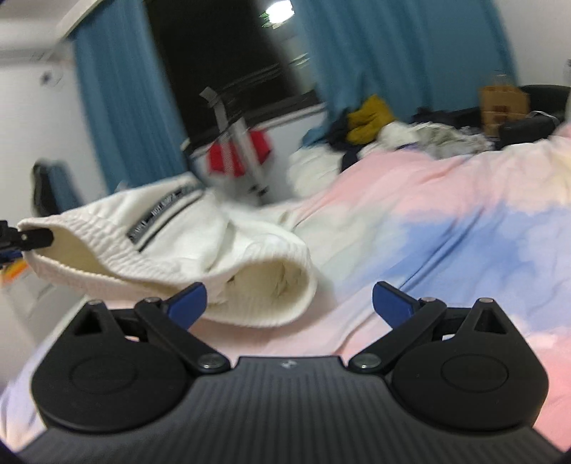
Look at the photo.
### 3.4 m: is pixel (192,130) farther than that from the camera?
no

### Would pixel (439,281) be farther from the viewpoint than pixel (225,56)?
no

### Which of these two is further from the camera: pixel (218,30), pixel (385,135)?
pixel (218,30)

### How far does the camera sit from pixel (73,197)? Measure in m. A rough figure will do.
1.5 m

